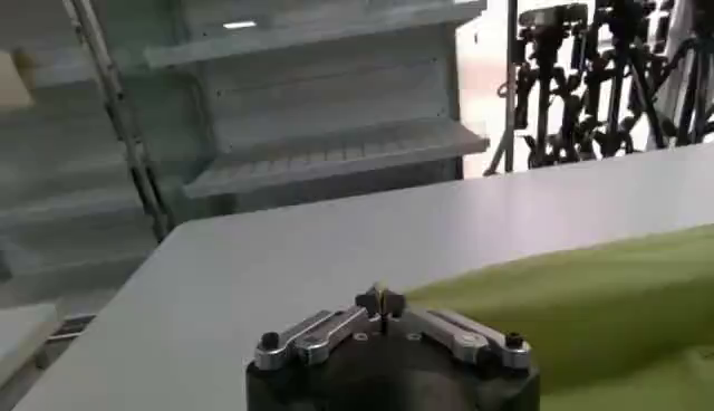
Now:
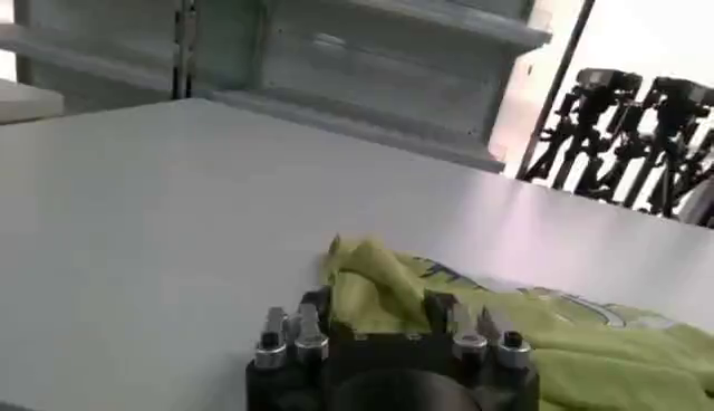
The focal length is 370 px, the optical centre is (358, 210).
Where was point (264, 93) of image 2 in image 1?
[229, 161]
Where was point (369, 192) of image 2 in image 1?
[410, 282]
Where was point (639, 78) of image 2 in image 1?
[584, 7]
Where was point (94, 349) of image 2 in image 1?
out of view
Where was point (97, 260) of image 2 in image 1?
out of view
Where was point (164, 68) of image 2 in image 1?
[122, 179]
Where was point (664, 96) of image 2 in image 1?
[609, 8]
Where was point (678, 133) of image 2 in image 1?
[635, 38]
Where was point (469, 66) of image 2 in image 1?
[412, 52]
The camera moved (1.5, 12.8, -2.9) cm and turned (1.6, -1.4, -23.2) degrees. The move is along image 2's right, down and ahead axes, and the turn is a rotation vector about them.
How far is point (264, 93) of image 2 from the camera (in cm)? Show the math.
Same point in image 1: (229, 161)
Lens distortion: small
Corrected for the turn = (229, 161) rotated by (-1.6, 1.4, 23.2) degrees = (267, 127)
Disparity in y = 127 - 93 = 34 px
Pixels from centre = 127 - 210 = -83 px
Depth = (focal length * move down - pixels from centre * move ahead) / disparity = (370 * 12.8 - (-83) * (-2.9)) / 34 = (4736 - 240.7) / 34 = 4495.3 / 34 = 132.2 cm
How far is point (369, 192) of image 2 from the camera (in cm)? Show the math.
Same point in image 1: (410, 282)
Lens distortion: small
Corrected for the turn = (410, 282) rotated by (-1.6, 1.4, 23.2) degrees = (384, 309)
Disparity in y = 309 - 192 = 117 px
Pixels from centre = 309 - 210 = 99 px
Depth = (focal length * move down - pixels from centre * move ahead) / disparity = (370 * 12.8 - 99 * (-2.9)) / 117 = (4736 - (-287.1)) / 117 = 5023.1 / 117 = 42.9 cm
